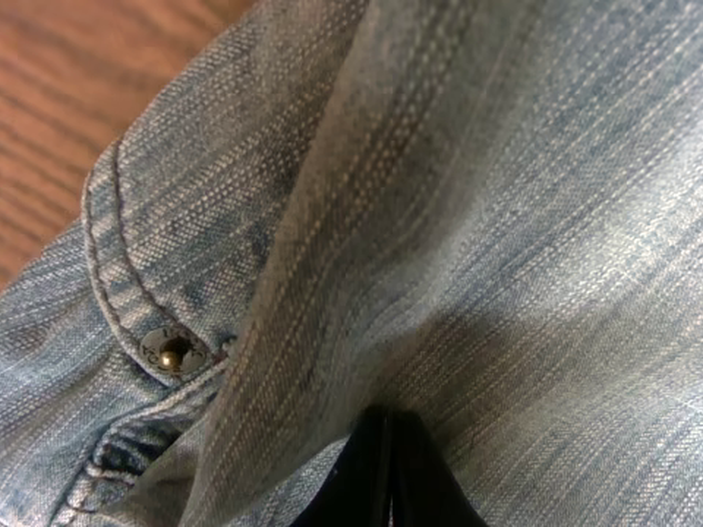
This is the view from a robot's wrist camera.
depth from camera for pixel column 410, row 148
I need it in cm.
7.5 cm.

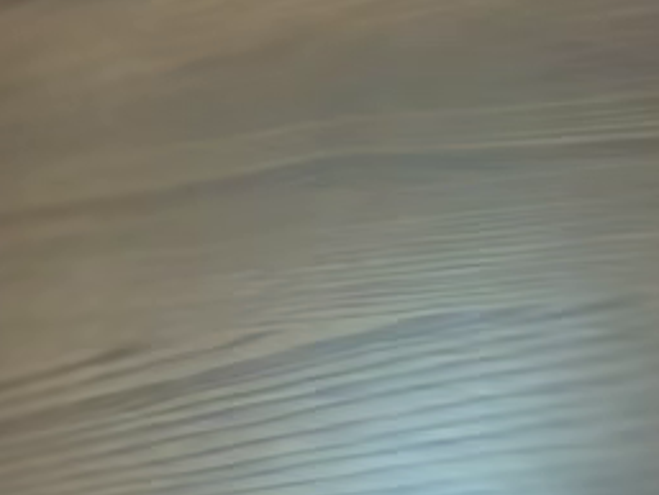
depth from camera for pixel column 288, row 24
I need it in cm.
52.7 cm.

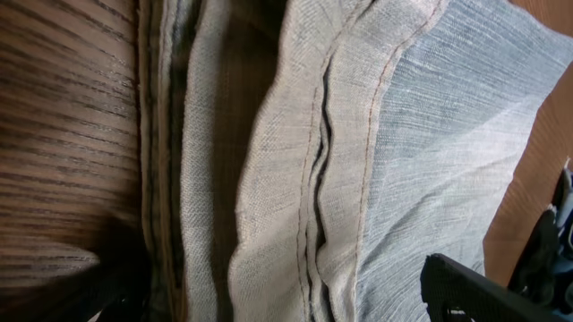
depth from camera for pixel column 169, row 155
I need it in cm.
8.6 cm.

